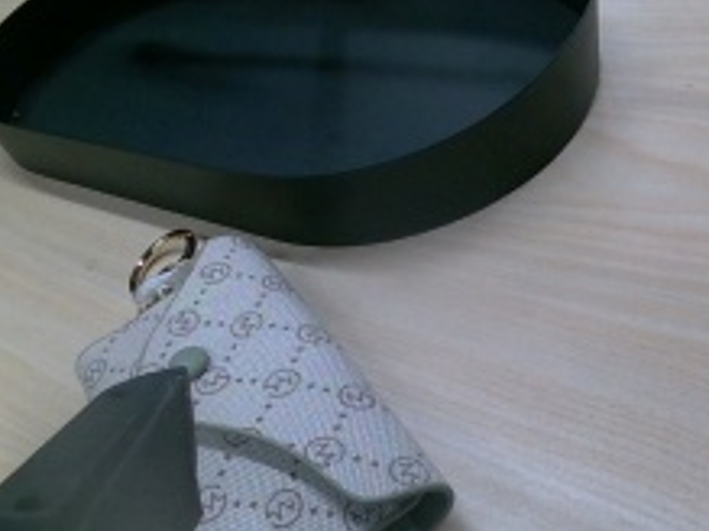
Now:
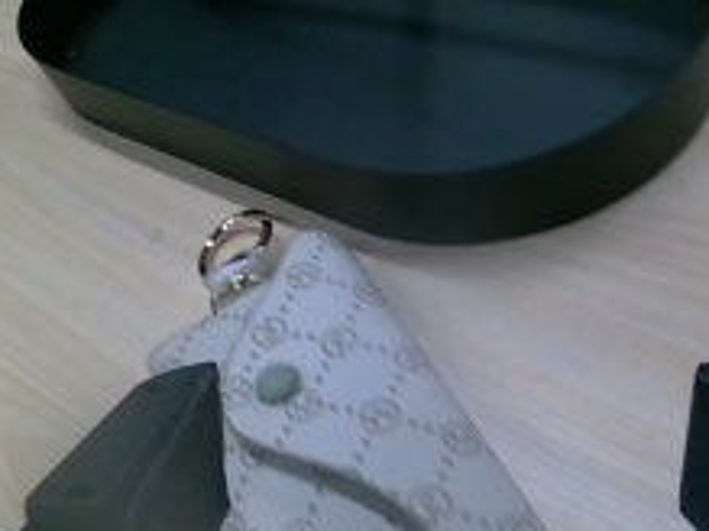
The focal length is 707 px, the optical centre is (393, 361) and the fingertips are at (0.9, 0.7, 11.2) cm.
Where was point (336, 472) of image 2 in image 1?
[240, 436]
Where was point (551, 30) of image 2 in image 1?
[448, 54]
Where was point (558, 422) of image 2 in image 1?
[458, 386]
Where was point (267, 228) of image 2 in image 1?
[191, 244]
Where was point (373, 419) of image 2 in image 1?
[275, 386]
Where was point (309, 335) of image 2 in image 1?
[219, 322]
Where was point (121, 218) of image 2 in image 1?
[59, 252]
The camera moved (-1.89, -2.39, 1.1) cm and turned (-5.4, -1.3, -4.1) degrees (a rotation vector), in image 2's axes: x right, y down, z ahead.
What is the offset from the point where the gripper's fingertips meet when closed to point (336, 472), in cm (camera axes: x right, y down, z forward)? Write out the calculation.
Match in image 1: (240, 436)
Lens distortion: small
Corrected for the turn = (240, 436) rotated by (5.4, 1.3, 4.1) degrees = (255, 359)
Shift in y = 359 − 472 = -113 px
Pixels from centre = 359 − 361 = -2 px
Depth = (focal length × move down − pixels from centre × move ahead) ÷ shift = (707 × (-2.39) − (-2) × 1.1) ÷ (-113) = (-1689.73 − (-2.2)) ÷ (-113) = -1687.53 ÷ (-113) = 14.9 cm
Right of the camera = (x − centre x) × depth ÷ focal length = (336 − 393) × 14.9 ÷ 707 = -1.2 cm
Down from the camera = (y − centre y) × depth ÷ focal length = (472 − 361) × 14.9 ÷ 707 = 2.3 cm
From the fingertips = (right, down, depth) − fingertips = (-1.2, 2.3, 14.9) − (0.9, 0.7, 11.2) = (-2.1, 1.6, 3.7) cm
Would the fingertips close on that exact spot? no
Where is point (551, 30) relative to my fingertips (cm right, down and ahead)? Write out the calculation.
Match in image 1: (448, 54)
Lens distortion: small
Corrected for the turn = (448, 54) rotated by (5.4, 1.3, 4.1) degrees = (493, -24)
Shift in x = 493 − 551 = -58 px
Pixels from centre = 493 − 393 = 100 px
Depth = (focal length × move right − pixels from centre × move ahead) ÷ shift = (707 × (-1.89) − 100 × 1.1) ÷ (-58) = (-1336.23 − 110) ÷ (-58) = -1446.23 ÷ (-58) = 24.9 cm
Right of the camera = (x − centre x) × depth ÷ focal length = (551 − 393) × 24.9 ÷ 707 = 5.6 cm
Down from the camera = (y − centre y) × depth ÷ focal length = (30 − 361) × 24.9 ÷ 707 = -11.7 cm
From the fingertips = (right, down, depth) − fingertips = (5.6, -11.7, 24.9) − (0.9, 0.7, 11.2) = (4.7, -12.4, 13.7) cm
Would the fingertips close on that exact spot? no
